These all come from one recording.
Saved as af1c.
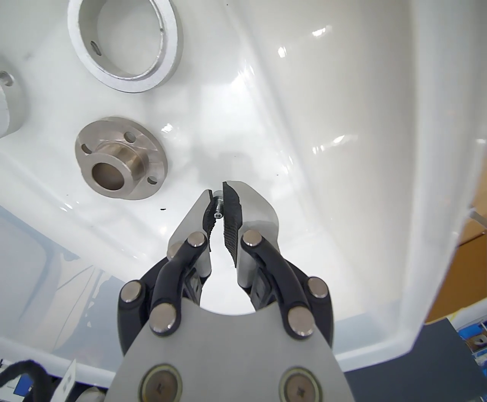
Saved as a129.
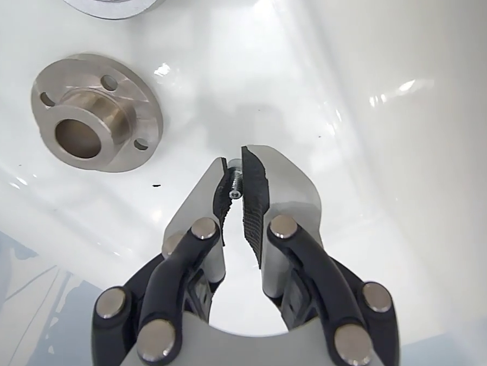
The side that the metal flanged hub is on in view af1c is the left.
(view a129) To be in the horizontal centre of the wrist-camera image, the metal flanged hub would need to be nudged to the right.
